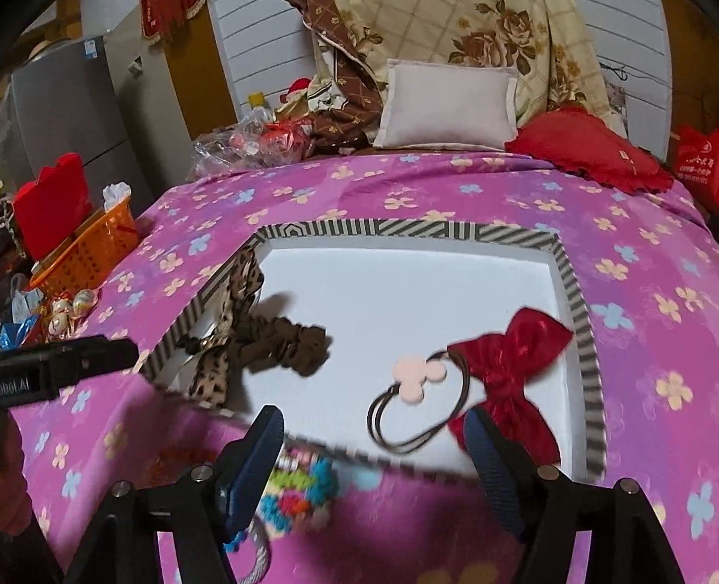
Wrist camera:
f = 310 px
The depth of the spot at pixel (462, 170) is 47.4 cm.
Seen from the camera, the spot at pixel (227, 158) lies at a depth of 88.2 cm.
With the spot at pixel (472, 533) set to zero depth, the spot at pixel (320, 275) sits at 19.7 cm.
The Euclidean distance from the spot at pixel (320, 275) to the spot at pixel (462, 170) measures 33.0 cm.
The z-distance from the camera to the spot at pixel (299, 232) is 34.8 cm.
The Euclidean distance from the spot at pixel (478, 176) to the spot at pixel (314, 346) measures 42.3 cm.
